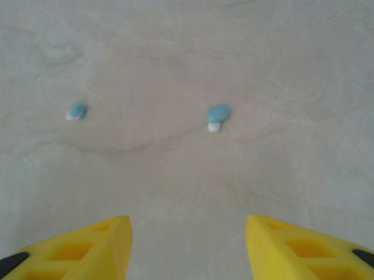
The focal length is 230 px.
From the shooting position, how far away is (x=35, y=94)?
0.319 m

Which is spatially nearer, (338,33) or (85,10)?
(338,33)

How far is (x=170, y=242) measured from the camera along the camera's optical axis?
23.4 centimetres

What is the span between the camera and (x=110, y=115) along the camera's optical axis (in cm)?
27.1

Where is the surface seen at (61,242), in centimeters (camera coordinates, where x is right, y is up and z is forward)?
(-3.7, -3.1, 7.0)

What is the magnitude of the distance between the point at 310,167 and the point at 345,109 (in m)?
0.056

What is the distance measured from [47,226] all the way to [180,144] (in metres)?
0.211

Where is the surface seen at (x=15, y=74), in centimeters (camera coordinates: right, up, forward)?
(-24.9, 9.8, 33.6)

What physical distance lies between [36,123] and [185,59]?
0.741 ft

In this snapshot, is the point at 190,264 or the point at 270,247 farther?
the point at 190,264

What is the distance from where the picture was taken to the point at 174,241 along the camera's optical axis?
0.233 meters

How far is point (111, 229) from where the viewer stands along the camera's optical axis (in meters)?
0.077

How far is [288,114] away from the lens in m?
0.204

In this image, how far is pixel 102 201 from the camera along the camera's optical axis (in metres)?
0.267

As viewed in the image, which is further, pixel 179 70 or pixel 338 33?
pixel 179 70

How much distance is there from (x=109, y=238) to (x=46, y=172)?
0.280 m

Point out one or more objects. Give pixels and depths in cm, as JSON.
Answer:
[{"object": "worktop", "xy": [280, 70], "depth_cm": 20.8}]

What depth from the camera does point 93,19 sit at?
29.1cm
